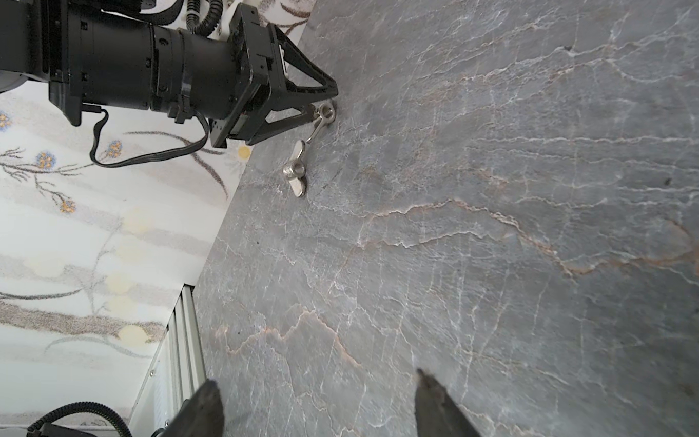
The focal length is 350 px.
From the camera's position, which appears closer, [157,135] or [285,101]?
[285,101]

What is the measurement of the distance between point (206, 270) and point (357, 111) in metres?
0.35

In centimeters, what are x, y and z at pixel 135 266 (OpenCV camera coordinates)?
(-34.6, 7.3, 53.4)

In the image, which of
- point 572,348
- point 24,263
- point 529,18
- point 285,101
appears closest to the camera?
point 572,348

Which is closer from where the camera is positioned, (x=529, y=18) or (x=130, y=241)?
(x=529, y=18)

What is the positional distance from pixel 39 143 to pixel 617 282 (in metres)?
0.60

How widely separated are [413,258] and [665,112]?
0.12 meters

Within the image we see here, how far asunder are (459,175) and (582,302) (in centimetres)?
8.6

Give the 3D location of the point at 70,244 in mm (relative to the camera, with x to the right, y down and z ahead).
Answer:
(-415, 36, 480)

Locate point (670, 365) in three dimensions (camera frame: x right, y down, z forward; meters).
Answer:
(0.101, 0.043, 0.123)

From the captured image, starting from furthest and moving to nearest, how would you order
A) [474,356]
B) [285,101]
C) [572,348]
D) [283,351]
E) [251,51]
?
[283,351]
[285,101]
[251,51]
[474,356]
[572,348]

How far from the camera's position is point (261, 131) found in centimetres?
31.4

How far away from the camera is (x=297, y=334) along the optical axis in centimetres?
28.5

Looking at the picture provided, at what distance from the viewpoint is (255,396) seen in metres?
0.31

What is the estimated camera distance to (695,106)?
0.445 feet

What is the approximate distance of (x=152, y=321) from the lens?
1.886 feet

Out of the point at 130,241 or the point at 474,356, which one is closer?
the point at 474,356

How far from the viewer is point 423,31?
270mm

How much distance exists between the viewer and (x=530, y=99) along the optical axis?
186 mm

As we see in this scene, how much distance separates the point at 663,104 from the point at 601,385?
3.99 inches

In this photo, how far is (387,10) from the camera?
0.32m

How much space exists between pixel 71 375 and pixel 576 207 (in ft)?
2.33

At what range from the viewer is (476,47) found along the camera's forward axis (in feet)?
0.73
